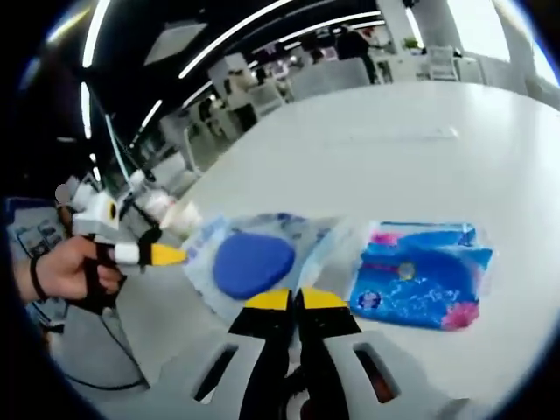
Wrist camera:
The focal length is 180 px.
Query: How much further away from here is point (355, 113) than point (337, 194) (m)? No need to be exact.
Result: 0.2 m.
Query: So how far away from us is point (321, 55) in this picture (m)? No need to be exact.
Result: 2.2 m.
Query: Find out if point (197, 94) is farther than 1.5 m from the camera
Result: Yes.
Query: am i right that the blue packet at (420, 276) is further from camera than point (284, 151)
Result: No.
Query: distance from camera to point (374, 80) (m)? No need to be exact.
Result: 2.0 m.
Query: Does the gap between the lens and point (260, 70) exceed 5 m?
Result: No.
Query: Say how far the blue packet at (420, 276) is from point (197, 94). In m, please. No need to be exact.
Result: 4.8 m.
Query: How much is the distance from point (260, 70) to point (355, 113) (m)? No need to be exact.
Result: 2.8 m.
